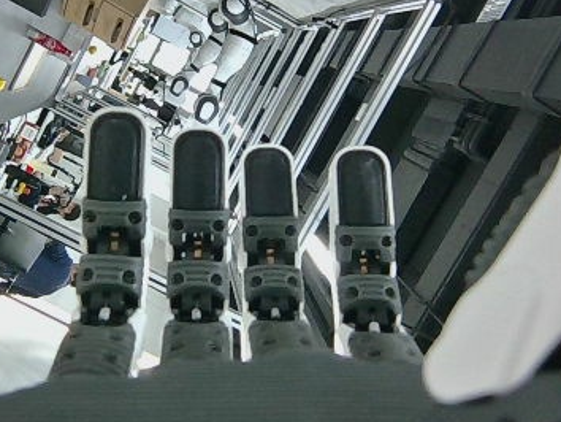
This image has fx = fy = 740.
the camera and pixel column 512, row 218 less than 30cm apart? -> Yep
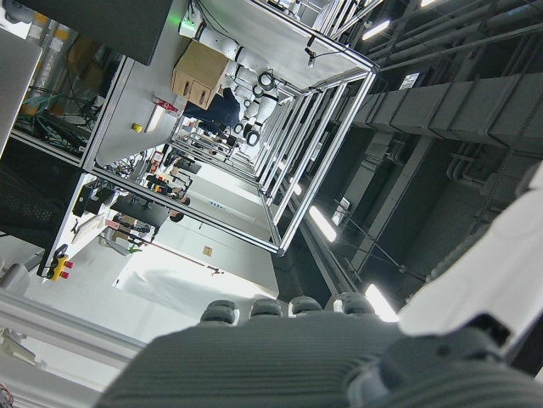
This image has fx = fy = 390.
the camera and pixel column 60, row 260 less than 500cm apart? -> Yep
